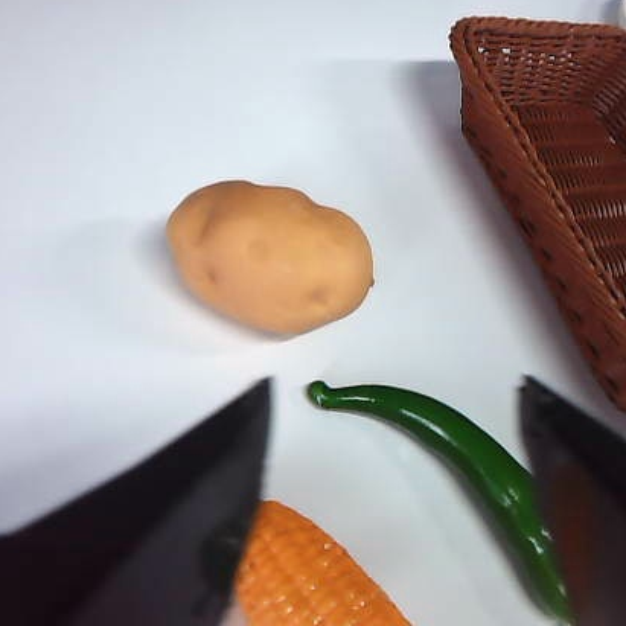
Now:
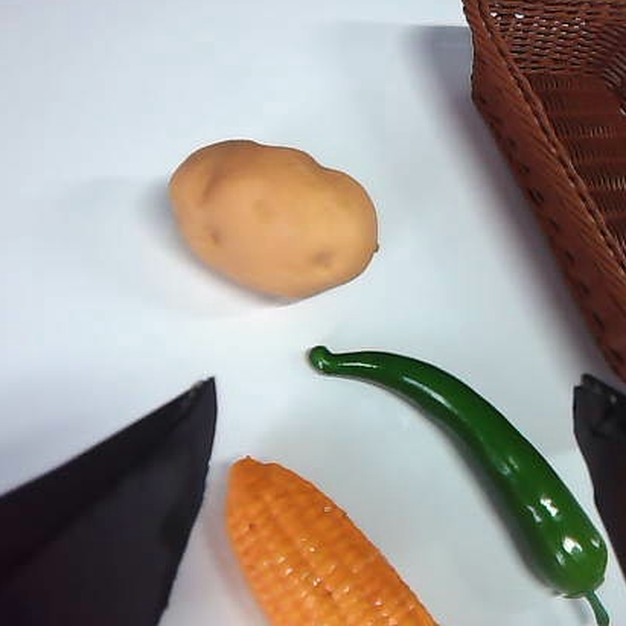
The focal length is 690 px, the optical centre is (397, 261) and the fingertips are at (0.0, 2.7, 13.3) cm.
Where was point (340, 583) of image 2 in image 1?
[340, 621]
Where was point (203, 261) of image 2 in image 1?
[201, 299]
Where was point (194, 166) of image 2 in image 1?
[191, 207]
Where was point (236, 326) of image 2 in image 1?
[235, 363]
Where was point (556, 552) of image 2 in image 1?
[558, 583]
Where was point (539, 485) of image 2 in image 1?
[539, 515]
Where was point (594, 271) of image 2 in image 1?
[586, 300]
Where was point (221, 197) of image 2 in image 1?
[218, 236]
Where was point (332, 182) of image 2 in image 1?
[327, 219]
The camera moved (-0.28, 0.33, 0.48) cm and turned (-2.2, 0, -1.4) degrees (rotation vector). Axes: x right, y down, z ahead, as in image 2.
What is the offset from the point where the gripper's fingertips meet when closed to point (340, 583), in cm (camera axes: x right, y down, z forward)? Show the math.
Same point in image 1: (340, 621)
Lens distortion: small
Corrected for the turn = (340, 621) rotated by (2.2, 0, 1.4) degrees = (333, 586)
Disparity in x = 333 - 340 = -7 px, too small to triangulate
Depth by eye ~ 22.7 cm
Right of the camera = (x - centre x) * depth / focal length = (340 - 397) * 22.7 / 690 = -1.9 cm
Down from the camera = (y - centre y) * depth / focal length = (583 - 261) * 22.7 / 690 = 10.6 cm
From the fingertips = (right, down, depth) - fingertips = (-1.9, 10.6, 22.7) - (0.0, 2.7, 13.3) = (-1.9, 7.9, 9.4) cm
Between the fingers? no
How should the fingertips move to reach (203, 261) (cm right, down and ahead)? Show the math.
Same point in image 1: (201, 299)
Lens distortion: small
Corrected for the turn = (201, 299) rotated by (2.2, 0, 1.4) degrees = (201, 268)
Disparity in y = 268 - 261 = 7 px, too small to triangulate
Depth by eye ~ 31.0 cm
Right of the camera = (x - centre x) * depth / focal length = (203 - 397) * 31.0 / 690 = -8.7 cm
Down from the camera = (y - centre y) * depth / focal length = (261 - 261) * 31.0 / 690 = 0.0 cm
From the fingertips = (right, down, depth) - fingertips = (-8.7, 0.0, 31.0) - (0.0, 2.7, 13.3) = (-8.7, -2.7, 17.7) cm
Between the fingers? no
